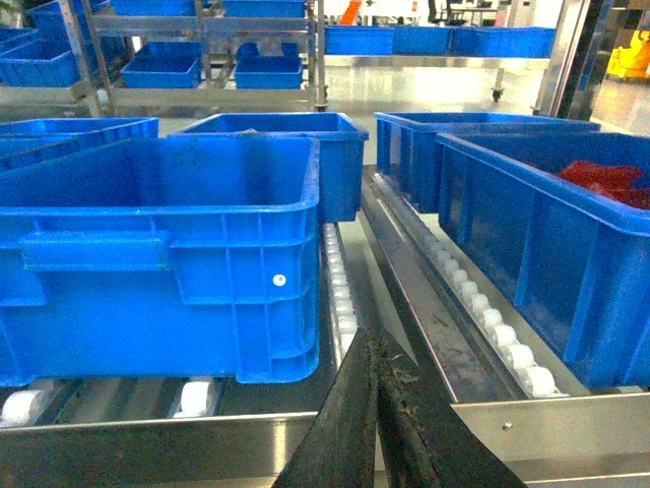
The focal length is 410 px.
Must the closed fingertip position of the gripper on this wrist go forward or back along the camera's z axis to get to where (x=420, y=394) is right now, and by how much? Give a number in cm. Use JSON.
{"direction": "back", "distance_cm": 2.5}

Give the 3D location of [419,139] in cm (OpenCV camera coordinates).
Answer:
(17.1, -21.4, 76.2)

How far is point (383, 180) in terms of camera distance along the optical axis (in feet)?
3.595

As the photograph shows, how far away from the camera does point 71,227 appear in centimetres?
29.7

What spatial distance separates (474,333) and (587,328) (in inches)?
5.62

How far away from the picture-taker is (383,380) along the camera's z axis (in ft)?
0.274

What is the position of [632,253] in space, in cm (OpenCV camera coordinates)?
(23.0, 0.0, 30.6)

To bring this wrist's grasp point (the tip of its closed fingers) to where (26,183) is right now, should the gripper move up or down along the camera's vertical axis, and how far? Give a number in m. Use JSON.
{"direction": "up", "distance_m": 0.098}

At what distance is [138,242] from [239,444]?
0.170 metres

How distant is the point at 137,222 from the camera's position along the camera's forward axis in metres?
0.295

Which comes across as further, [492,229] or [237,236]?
[492,229]

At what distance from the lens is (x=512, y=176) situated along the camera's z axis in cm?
46.1

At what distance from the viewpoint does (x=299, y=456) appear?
0.064 m

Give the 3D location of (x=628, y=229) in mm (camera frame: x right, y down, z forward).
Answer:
(220, -18, 296)

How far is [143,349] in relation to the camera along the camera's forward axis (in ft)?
1.142

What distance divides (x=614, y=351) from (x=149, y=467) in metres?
0.395

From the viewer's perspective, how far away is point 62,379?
15.11 inches

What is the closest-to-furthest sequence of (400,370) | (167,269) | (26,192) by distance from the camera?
1. (400,370)
2. (167,269)
3. (26,192)

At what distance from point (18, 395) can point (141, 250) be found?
192 millimetres

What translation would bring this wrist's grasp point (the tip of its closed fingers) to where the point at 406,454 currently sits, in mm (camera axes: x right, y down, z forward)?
(5, 14, -28)

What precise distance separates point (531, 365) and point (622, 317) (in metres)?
0.102

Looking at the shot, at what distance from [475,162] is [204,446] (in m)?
0.489

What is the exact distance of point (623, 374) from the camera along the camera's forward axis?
352mm

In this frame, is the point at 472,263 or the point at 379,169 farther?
the point at 379,169

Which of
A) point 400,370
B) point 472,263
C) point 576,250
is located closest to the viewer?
point 400,370

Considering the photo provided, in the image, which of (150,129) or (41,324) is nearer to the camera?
(41,324)

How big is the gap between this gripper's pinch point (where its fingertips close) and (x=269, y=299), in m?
0.233
